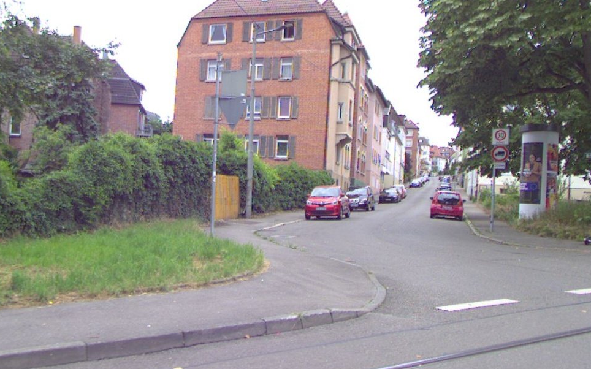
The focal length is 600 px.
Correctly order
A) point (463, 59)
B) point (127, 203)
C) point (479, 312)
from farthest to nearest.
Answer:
point (463, 59), point (127, 203), point (479, 312)

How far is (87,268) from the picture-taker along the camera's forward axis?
309 inches

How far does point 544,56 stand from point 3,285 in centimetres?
2402

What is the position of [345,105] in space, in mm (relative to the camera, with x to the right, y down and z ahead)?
(3684, -5899, 48456)

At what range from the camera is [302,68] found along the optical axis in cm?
4785

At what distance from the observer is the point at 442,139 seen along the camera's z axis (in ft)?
121

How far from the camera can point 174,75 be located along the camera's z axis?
5022 cm

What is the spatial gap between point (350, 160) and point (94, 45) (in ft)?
157

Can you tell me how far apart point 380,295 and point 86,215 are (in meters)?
8.26

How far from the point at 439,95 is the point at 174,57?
31.7 metres

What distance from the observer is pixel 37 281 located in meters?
6.96

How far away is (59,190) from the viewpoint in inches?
540

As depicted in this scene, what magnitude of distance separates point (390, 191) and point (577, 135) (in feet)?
77.5

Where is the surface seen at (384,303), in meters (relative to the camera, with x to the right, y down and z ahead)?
(1.14, 1.52, 8.30)

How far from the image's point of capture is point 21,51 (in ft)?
36.7

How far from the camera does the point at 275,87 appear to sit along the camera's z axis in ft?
158

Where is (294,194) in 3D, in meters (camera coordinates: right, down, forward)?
(-0.16, 0.54, 35.51)

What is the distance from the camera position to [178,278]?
26.7ft

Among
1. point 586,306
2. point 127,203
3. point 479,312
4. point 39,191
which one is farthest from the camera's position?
point 127,203

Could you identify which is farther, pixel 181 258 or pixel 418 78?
pixel 418 78

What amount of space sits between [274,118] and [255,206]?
20.4 m

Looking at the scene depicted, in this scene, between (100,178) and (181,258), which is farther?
(100,178)

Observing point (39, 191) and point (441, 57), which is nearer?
point (39, 191)
